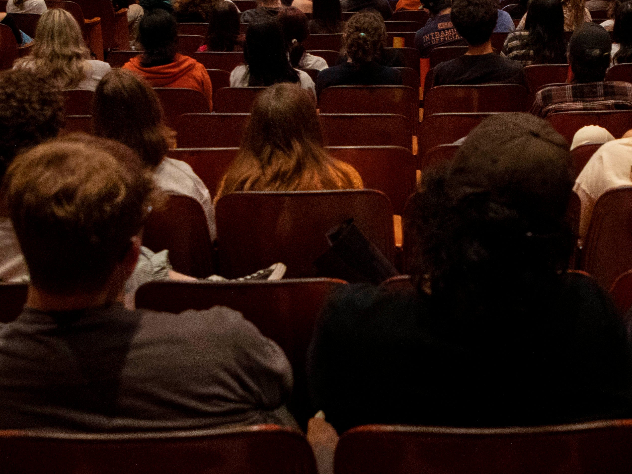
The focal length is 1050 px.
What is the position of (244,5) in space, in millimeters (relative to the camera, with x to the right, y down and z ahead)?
(-581, -1893, 8567)

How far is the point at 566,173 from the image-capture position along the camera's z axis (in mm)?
1610

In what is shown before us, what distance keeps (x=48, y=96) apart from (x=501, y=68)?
2629 millimetres

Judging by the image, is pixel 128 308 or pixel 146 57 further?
pixel 146 57

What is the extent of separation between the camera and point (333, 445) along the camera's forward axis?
196 cm

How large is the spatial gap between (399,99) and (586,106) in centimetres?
89

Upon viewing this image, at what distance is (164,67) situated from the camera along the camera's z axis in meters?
4.88

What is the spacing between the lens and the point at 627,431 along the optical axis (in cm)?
146

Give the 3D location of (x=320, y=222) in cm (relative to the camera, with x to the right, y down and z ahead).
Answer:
(2, -4, 282)

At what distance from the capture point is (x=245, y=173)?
303cm

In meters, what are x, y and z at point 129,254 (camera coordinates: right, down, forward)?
(-0.30, 0.03, 1.77)

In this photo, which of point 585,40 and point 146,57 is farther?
point 146,57

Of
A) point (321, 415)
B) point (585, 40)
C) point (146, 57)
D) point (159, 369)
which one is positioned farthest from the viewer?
point (146, 57)

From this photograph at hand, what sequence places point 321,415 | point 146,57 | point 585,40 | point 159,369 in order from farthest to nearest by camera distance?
point 146,57 > point 585,40 > point 321,415 > point 159,369

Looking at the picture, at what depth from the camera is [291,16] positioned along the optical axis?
5.78 meters

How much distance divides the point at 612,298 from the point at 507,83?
262 cm

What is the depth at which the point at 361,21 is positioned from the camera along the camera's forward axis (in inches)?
185

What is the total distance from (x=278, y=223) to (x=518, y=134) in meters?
1.28

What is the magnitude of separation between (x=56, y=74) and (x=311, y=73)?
120 centimetres

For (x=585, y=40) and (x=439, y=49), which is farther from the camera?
(x=439, y=49)

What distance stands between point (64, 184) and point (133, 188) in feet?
0.38

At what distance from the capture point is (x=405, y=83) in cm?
490

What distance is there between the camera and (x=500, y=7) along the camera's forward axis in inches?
295
